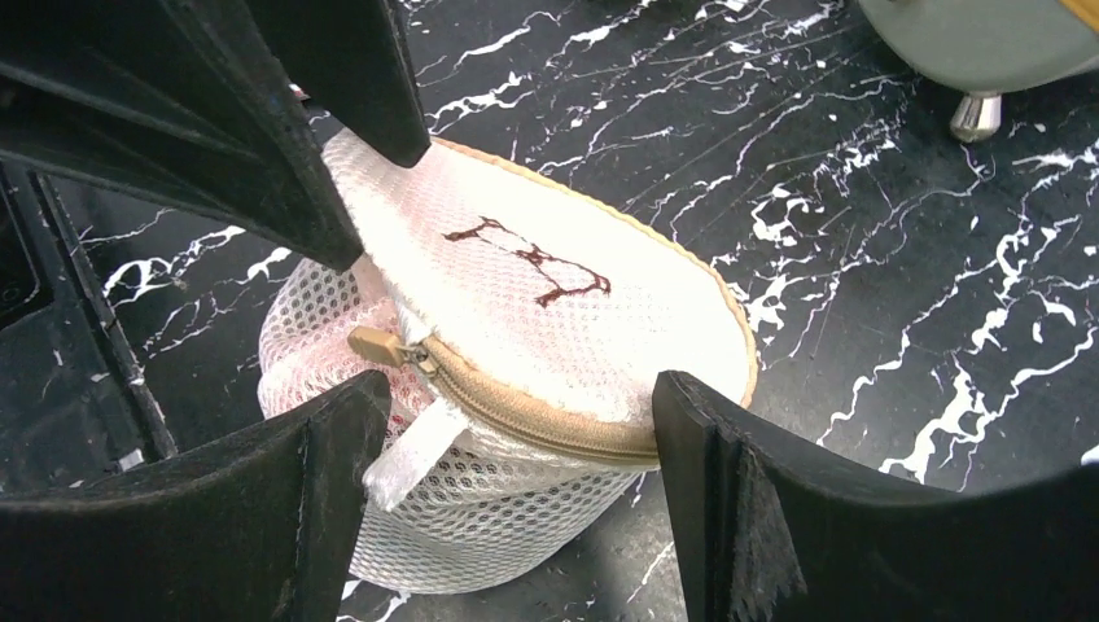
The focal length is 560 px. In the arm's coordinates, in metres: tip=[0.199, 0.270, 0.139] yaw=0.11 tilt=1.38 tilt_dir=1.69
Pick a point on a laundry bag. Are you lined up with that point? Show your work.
Laundry bag: pixel (520, 303)
Where the gripper would land if it went straight down: (519, 381)
Gap right in the image ≈ 0.000 m
Gap up in the image ≈ 0.023 m
Image right, in the arm's axes = (cos(yaw), sin(yaw)) = (cos(0.11), sin(0.11)) = (0.994, 0.110)
Image up, in the arm's axes = (-sin(yaw), cos(yaw)) = (-0.110, 0.994)
Move = gap right × image right + gap up × image up = 0.000 × (0.994, 0.110) + 0.023 × (-0.110, 0.994) = (-0.003, 0.023) m
Goal = tip + move = (0.199, 0.270) + (-0.003, 0.023) = (0.196, 0.293) m
Length of the move = √((-0.003)² + 0.023²) = 0.023 m
Lined up (within 0.02 m)? 0.023 ≥ 0.02, so no
